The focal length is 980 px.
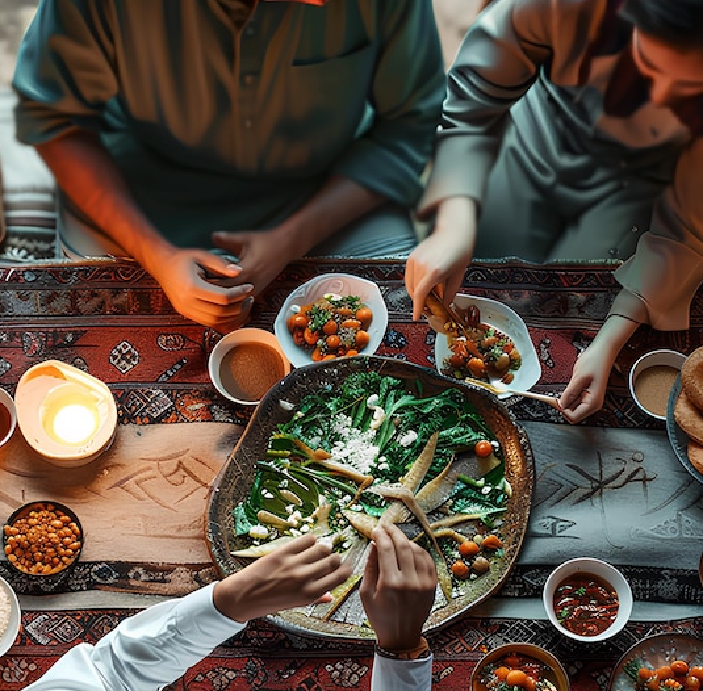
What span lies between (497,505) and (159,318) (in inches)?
41.1

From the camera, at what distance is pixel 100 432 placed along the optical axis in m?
2.53

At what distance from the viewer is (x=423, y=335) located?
8.90 ft

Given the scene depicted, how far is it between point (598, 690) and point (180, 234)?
5.29ft

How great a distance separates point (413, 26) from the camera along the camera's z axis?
2.33 meters

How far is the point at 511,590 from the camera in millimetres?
2477

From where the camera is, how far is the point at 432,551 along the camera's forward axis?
2452mm

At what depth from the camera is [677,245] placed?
2457 millimetres

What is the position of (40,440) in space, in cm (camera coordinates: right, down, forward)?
(-79, 24, 250)

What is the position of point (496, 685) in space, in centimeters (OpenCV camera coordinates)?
(34, 81, 234)

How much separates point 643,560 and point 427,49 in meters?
1.41

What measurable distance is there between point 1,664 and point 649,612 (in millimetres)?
1598

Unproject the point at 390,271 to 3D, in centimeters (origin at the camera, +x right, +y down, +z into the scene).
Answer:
(11, -21, 276)

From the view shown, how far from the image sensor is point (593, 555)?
251cm

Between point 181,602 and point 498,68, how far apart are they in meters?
1.44

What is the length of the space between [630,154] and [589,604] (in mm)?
1147

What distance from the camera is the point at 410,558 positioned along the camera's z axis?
1.92m

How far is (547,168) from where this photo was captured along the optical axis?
267 cm
